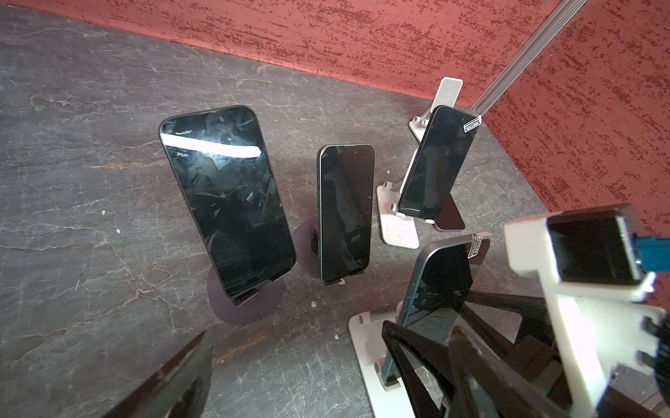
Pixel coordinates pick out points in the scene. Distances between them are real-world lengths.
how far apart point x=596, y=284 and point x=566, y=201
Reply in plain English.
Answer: distance from point x=596, y=284 to point x=566, y=201 is roughly 71.1 cm
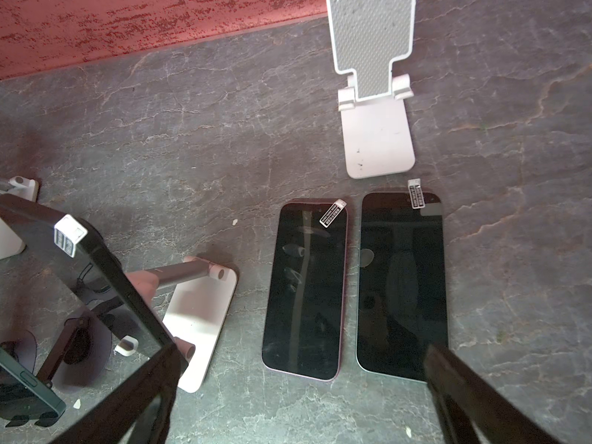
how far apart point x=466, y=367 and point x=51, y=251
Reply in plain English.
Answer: distance from point x=466, y=367 to point x=51, y=251 is roughly 18.8 cm
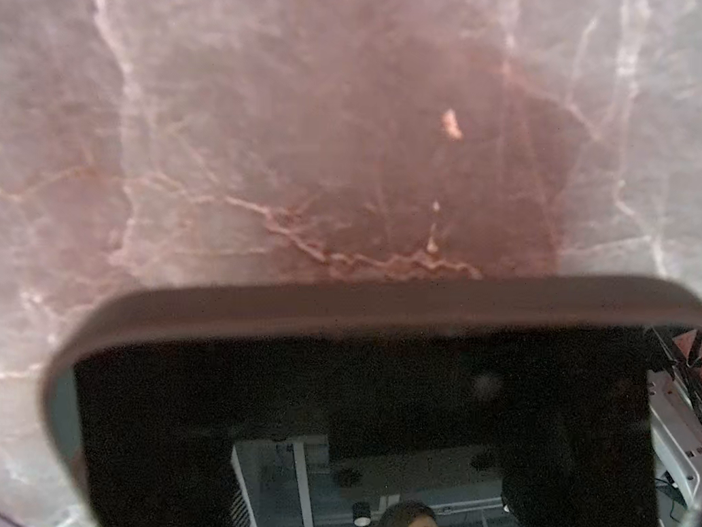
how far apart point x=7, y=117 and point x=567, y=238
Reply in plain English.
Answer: distance from point x=7, y=117 to point x=567, y=238 is roughly 8.4 cm
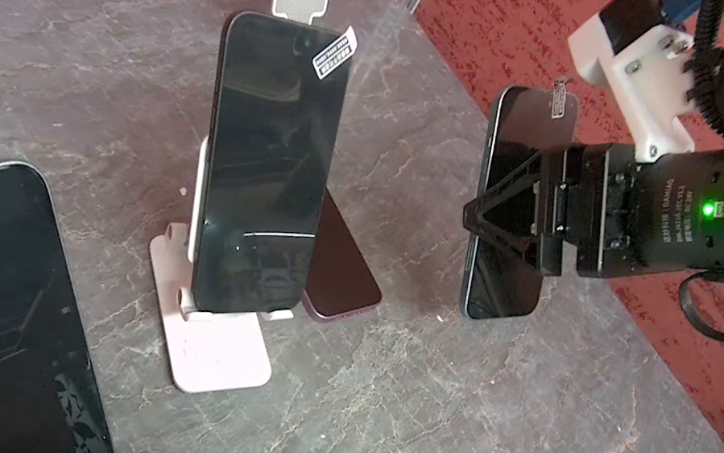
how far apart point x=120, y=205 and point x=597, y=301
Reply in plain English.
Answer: distance from point x=120, y=205 to point x=597, y=301 is roughly 49.7 cm
